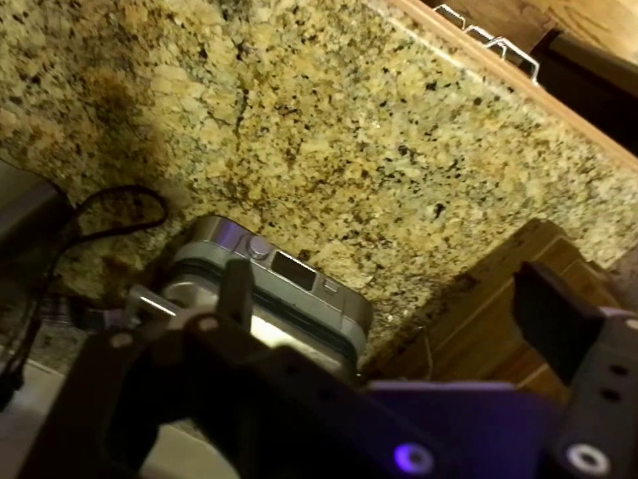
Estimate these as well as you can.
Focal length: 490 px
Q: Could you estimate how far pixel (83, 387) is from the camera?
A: 3.6 inches
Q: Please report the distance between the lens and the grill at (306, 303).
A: 25.6 inches
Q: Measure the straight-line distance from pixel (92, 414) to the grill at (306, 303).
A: 22.4 inches
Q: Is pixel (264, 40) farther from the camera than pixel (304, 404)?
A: Yes
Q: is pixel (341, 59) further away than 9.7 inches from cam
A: Yes
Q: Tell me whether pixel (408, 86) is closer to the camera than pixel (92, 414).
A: No
